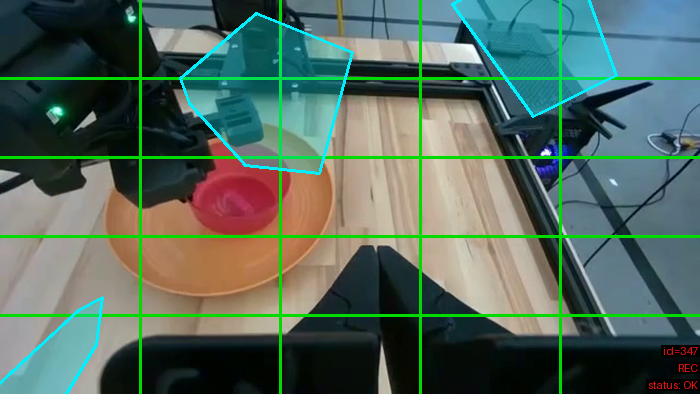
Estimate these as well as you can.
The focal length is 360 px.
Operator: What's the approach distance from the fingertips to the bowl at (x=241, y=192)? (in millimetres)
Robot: 315
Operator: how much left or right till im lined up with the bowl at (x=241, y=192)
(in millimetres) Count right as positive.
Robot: -141
